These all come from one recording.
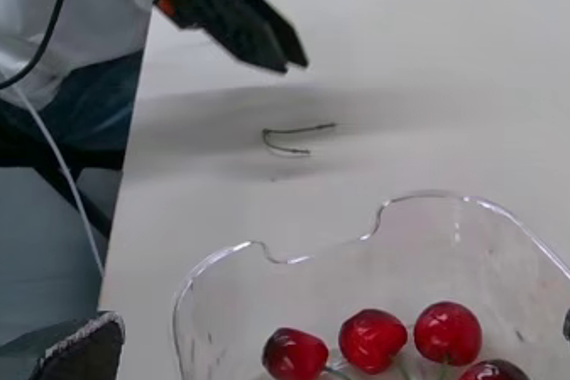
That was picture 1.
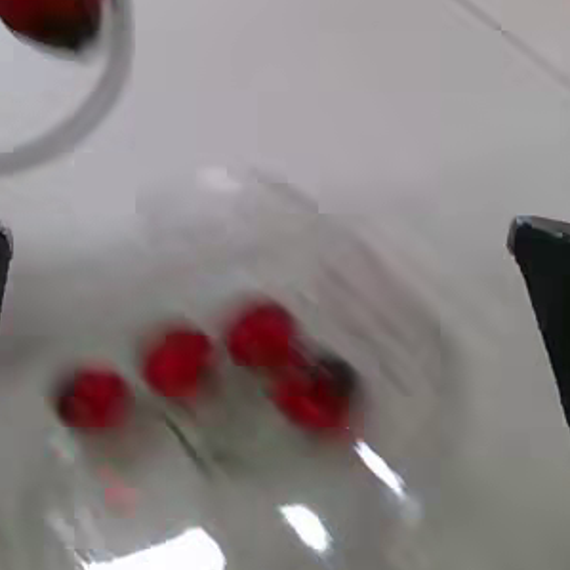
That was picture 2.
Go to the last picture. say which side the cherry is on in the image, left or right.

left

